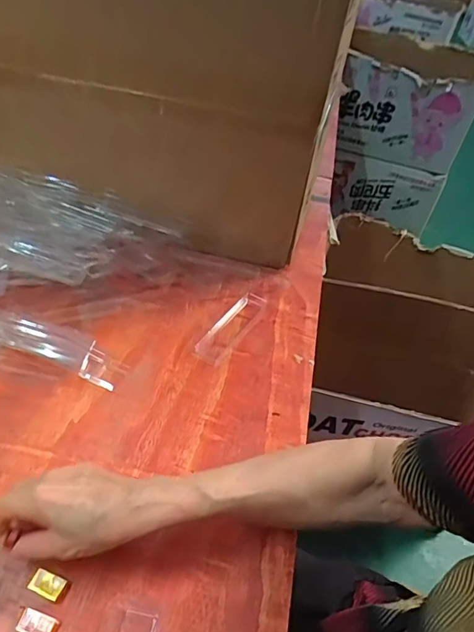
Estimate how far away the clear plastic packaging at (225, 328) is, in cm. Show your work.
Edge pixels: (261, 297), (201, 359)
Real size ≈ 10.5 cm
Size in pixels = √((261 - 201)² + (359 - 297)²) = 86 px
Focal length ≈ 470 px
Distance = focal length × real size / size in pixels = 470 × 10.5 / 86 = 57.4 cm
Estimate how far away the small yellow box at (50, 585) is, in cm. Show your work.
Edge pixels: (32, 576), (64, 594)
Real size ≈ 2.9 cm
Size in pixels = √((64 - 32)² + (594 - 576)²) = 37 px
Distance = focal length × real size / size in pixels = 470 × 2.9 / 37 = 36.8 cm
